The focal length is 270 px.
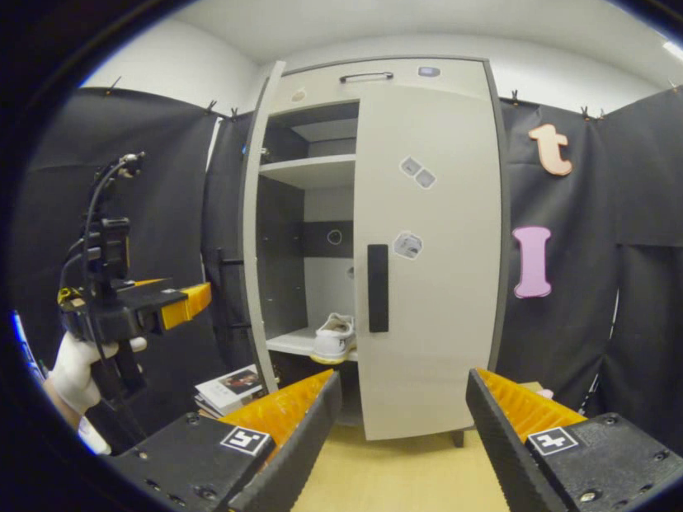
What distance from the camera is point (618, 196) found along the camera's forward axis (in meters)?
0.63

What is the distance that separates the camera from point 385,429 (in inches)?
16.00

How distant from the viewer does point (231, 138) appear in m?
1.14

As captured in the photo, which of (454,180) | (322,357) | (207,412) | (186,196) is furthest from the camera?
(186,196)

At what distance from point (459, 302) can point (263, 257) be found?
439 mm

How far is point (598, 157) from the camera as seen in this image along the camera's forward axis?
0.67m

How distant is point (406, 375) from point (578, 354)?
0.96 m

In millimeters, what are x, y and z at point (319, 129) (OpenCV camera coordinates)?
(-80, -400, 668)

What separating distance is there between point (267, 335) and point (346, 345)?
21.1cm

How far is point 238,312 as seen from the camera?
3.707 ft

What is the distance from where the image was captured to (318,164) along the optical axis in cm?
52.6

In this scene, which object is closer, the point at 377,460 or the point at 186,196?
the point at 377,460

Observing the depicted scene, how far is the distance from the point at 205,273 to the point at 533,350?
4.896ft

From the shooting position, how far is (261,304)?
0.58 meters

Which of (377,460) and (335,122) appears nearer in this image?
(377,460)

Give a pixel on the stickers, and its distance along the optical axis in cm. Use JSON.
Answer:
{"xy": [417, 171], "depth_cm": 37.5}

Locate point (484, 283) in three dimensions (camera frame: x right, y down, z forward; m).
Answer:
(0.233, 0.050, 0.386)

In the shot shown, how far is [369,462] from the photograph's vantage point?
413mm
